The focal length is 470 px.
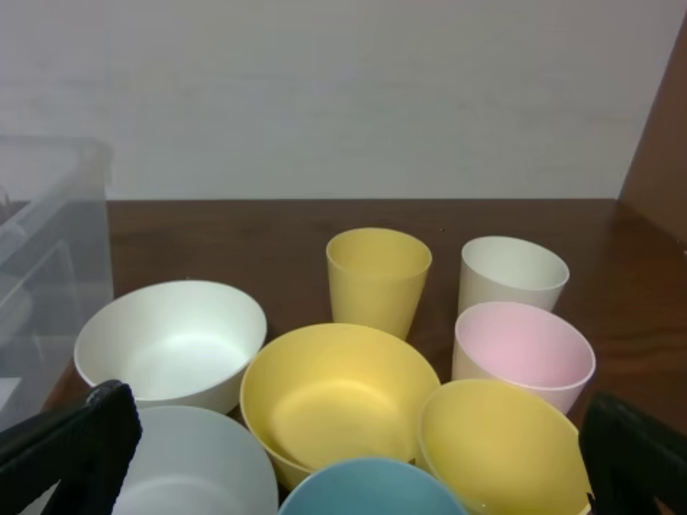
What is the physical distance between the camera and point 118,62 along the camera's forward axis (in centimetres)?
51.6

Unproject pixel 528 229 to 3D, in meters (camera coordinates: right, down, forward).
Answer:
(0.238, -0.036, 0.591)

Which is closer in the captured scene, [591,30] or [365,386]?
[365,386]

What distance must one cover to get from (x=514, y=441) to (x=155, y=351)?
0.258 m

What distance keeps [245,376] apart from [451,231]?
0.369 meters

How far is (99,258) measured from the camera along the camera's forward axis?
0.370 metres

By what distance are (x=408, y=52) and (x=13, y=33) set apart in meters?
0.431

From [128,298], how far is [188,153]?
297mm

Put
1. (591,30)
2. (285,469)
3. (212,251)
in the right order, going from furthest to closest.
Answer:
(591,30) > (212,251) > (285,469)

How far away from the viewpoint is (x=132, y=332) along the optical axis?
0.337m

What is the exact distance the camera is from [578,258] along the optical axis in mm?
533

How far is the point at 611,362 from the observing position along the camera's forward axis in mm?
379

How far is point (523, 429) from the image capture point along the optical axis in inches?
9.08

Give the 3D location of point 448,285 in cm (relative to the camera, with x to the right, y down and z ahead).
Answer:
(10.6, 2.8, 46.7)

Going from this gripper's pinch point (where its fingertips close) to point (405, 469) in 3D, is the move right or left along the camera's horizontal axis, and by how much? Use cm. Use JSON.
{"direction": "right", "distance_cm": 2.4}

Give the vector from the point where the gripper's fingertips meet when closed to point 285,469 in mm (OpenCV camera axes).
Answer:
(-30, 71, 136)

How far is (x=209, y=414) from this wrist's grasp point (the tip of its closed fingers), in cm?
18.0

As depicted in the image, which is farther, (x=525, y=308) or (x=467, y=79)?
(x=467, y=79)

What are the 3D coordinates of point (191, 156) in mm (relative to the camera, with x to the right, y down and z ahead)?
(-189, -126, 580)

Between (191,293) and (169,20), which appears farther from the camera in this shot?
(169,20)

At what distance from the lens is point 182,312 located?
1.174 ft

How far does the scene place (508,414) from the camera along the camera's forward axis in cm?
23.4

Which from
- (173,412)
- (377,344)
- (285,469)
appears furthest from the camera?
(377,344)

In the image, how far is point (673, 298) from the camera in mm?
471

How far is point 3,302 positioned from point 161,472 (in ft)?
0.412

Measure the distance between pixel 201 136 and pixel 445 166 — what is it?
0.323m

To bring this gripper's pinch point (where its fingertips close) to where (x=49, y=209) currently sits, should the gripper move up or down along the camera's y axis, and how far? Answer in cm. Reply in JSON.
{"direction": "up", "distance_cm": 6.3}
